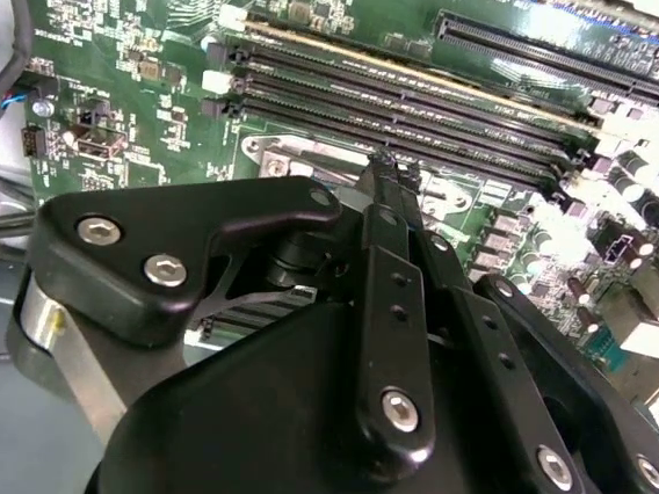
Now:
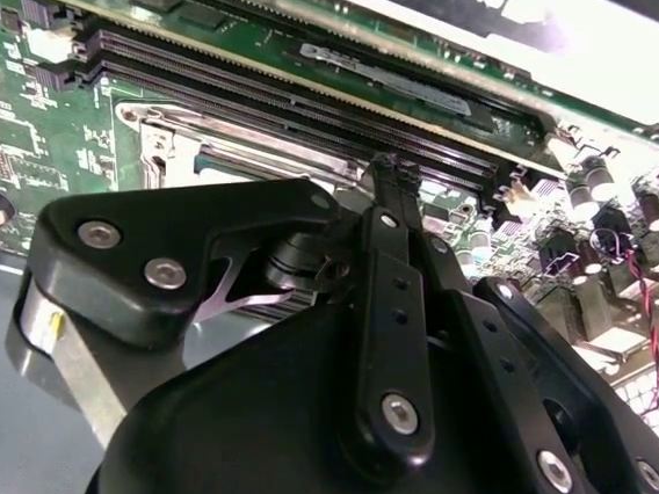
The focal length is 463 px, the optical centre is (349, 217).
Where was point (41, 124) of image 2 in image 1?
[171, 165]
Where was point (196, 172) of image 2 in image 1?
hidden
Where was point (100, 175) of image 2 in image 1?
hidden
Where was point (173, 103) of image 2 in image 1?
[291, 134]
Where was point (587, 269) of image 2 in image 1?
[641, 251]
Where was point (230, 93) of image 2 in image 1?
[340, 120]
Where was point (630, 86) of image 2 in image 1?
out of view
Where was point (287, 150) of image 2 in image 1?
hidden
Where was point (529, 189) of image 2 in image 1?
[590, 169]
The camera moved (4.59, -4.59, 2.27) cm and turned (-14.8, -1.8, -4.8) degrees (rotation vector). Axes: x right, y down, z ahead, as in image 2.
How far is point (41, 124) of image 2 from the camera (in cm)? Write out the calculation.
Same point in image 1: (171, 165)
Lens distortion: small
With the camera's turn undone = (171, 165) rotated by (14.8, 1.8, 4.8) degrees = (186, 23)
Disparity in x = 186 - 41 = 145 px
Pixels from centre = 186 - 349 = -163 px
Depth = (focal length * move right - pixels from centre * move ahead) / disparity = (463 * 4.59 - (-163) * 2.27) / 145 = (2125.17 - (-370.01)) / 145 = 2495.18 / 145 = 17.2 cm
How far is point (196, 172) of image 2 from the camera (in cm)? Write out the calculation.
Same point in image 1: hidden, so can't triangulate
Depth ~ 16.7 cm
